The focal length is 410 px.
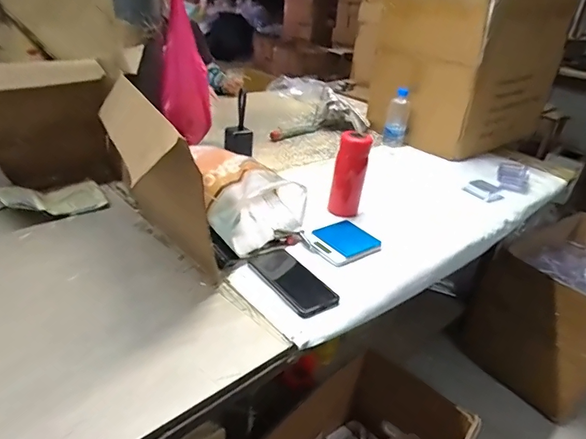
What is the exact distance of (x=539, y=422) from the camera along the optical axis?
53.62 inches

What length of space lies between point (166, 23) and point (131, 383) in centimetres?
68.8

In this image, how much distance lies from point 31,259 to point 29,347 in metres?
0.221

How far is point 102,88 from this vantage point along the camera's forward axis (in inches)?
32.24

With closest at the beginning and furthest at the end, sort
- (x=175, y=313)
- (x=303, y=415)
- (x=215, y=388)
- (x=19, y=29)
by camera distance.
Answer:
(x=215, y=388) → (x=175, y=313) → (x=303, y=415) → (x=19, y=29)

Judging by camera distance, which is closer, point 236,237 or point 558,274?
point 236,237

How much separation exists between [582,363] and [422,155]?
792mm

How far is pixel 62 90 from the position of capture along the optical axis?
0.785 metres

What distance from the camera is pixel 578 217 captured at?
1.672 m

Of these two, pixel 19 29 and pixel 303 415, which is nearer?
pixel 303 415

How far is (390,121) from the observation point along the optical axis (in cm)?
136.5

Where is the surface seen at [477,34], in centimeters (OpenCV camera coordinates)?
(50.4, -50.4, 112.9)

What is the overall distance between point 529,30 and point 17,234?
1.369m

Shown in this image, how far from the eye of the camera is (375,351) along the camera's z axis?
1.424m

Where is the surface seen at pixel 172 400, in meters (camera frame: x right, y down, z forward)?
(-0.139, 0.209, 0.476)

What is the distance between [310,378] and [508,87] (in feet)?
3.389

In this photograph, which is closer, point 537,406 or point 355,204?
point 355,204

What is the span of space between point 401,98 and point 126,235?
3.173 feet

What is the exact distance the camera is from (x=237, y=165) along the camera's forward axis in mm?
804

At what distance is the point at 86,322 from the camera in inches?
22.62

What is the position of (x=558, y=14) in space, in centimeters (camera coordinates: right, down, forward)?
(80.1, -61.9, 124.9)

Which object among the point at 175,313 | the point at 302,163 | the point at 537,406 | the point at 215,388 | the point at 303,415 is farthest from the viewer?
the point at 537,406

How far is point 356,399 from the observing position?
4.605 ft
